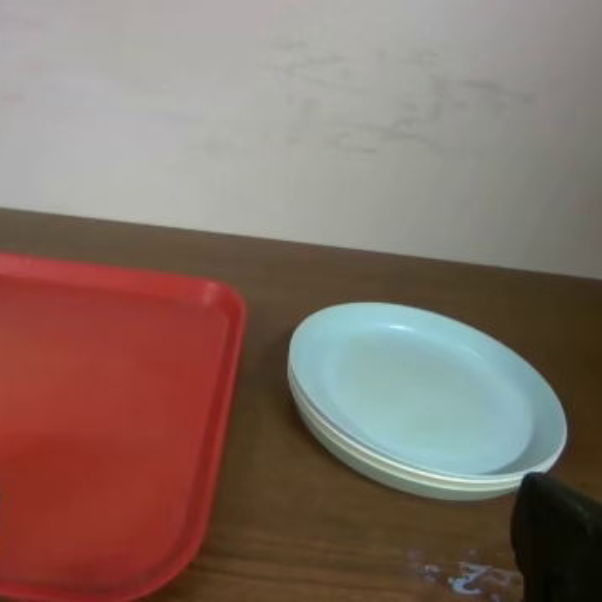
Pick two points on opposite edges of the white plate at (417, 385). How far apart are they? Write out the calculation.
Real size ≈ 18.8 cm
Edge pixels: (291, 341), (563, 443)
Size in the image = √((563 − 291)² + (443 − 341)²) = 290 px
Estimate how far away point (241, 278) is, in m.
0.538
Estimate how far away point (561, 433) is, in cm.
34.8
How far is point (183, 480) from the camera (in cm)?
31.7
